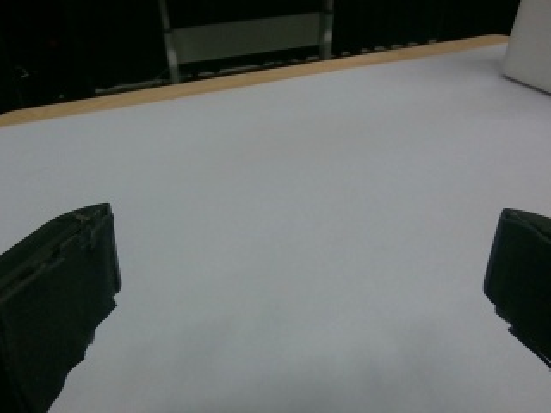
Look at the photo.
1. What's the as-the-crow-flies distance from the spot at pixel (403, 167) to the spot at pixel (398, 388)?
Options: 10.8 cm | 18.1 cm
18.1 cm
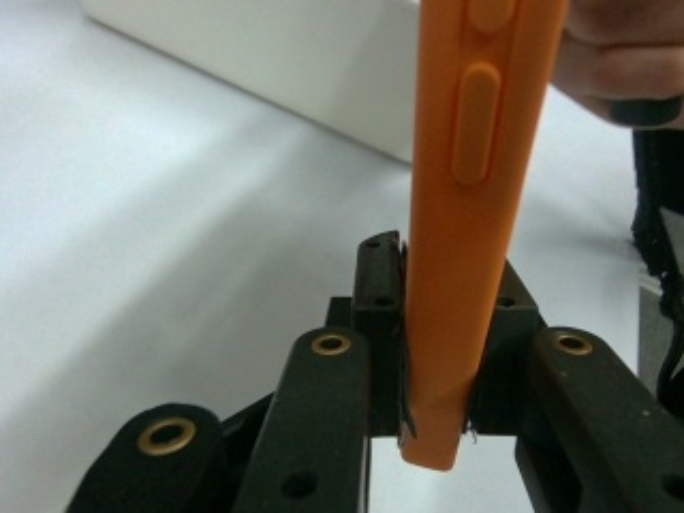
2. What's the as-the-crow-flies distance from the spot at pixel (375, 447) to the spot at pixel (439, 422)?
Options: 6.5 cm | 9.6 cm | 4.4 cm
9.6 cm
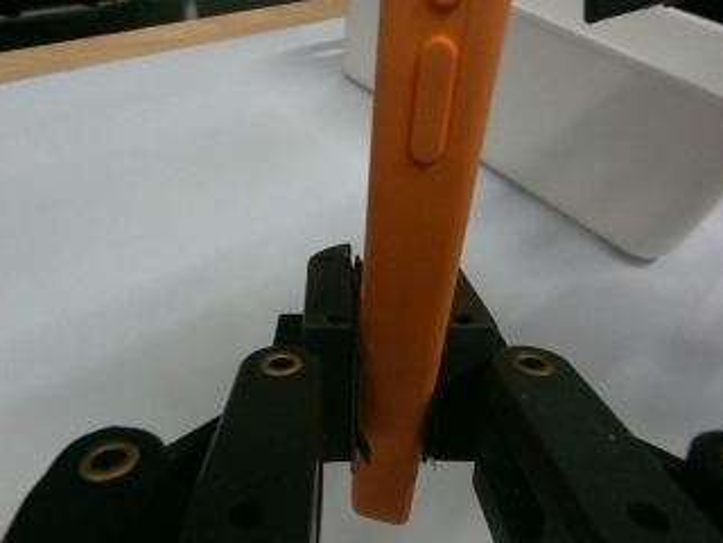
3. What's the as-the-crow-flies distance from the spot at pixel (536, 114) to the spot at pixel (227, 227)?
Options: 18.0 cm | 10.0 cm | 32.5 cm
18.0 cm
